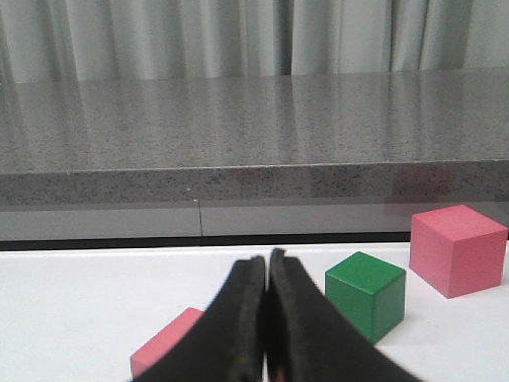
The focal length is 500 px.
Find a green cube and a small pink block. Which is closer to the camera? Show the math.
Green cube: pixel (366, 295), depth ≈ 38.9 cm
Small pink block: pixel (169, 335), depth ≈ 33.1 cm
Depths: 33.1 < 38.9
Closer: small pink block
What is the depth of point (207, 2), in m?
1.030
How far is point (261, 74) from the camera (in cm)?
109.8
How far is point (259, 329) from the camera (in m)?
0.092
